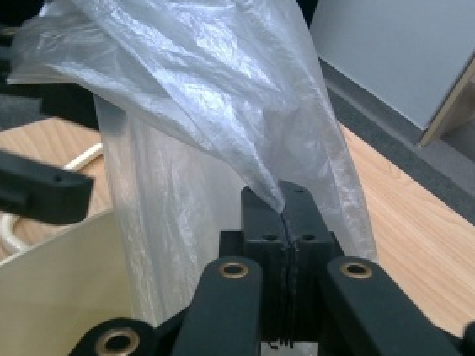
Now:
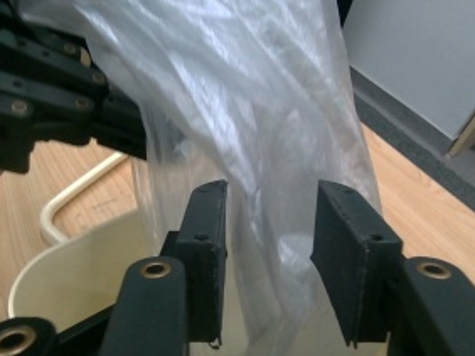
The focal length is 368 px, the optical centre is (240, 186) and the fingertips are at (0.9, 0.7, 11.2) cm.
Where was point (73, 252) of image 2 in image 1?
[32, 260]
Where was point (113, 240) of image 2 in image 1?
[77, 245]
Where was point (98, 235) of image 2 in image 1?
[61, 241]
